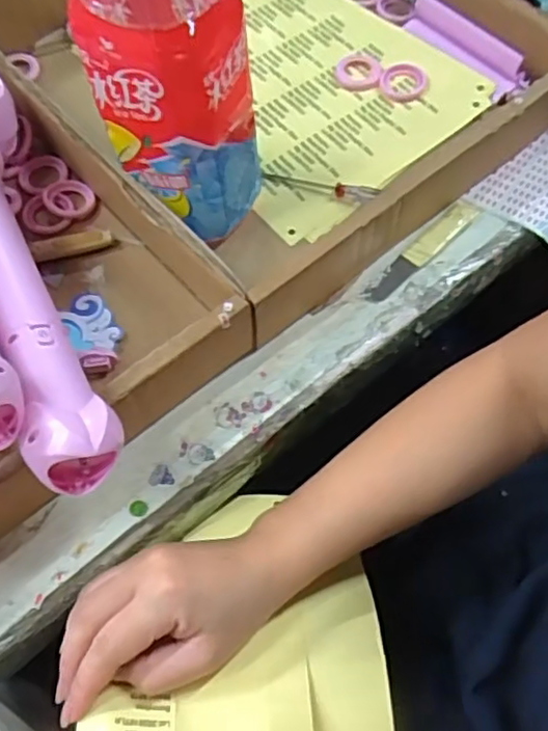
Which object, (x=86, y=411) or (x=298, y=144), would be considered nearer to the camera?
(x=86, y=411)

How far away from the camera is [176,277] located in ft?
1.556

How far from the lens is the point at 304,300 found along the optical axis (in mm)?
461

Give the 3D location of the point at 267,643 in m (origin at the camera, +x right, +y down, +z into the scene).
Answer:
(-0.004, 0.165, 0.373)

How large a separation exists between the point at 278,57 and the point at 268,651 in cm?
47.7

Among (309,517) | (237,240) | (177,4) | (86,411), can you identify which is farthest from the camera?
(237,240)

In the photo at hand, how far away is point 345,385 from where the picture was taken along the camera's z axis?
45.2 cm

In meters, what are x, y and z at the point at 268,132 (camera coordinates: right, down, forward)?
(-0.004, -0.183, 0.548)

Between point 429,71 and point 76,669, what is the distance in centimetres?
51.7

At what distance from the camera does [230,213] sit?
18.63 inches

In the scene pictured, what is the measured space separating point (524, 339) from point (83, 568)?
291mm

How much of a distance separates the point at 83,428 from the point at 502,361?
0.239 meters

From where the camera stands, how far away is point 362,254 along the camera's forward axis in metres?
0.462

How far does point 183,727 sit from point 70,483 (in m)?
0.139

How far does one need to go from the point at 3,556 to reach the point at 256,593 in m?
0.157

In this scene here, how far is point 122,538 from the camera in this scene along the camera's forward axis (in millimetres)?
391

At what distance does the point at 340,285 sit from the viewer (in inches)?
18.61

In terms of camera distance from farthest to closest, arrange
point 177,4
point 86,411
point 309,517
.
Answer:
point 177,4 → point 309,517 → point 86,411

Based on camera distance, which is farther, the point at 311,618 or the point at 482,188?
the point at 482,188

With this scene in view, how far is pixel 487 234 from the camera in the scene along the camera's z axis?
0.501 m

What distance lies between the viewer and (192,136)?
40.2 cm

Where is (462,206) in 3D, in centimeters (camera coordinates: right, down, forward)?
(14.3, -11.6, 51.0)

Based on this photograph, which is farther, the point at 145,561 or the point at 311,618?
the point at 311,618
